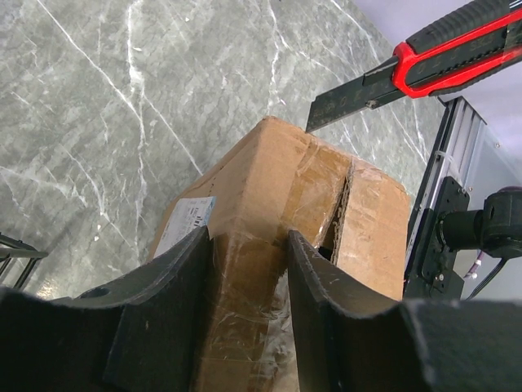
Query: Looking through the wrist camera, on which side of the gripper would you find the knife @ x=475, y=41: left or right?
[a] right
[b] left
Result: [a]
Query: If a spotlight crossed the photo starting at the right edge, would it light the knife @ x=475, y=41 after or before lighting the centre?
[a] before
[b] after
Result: [a]
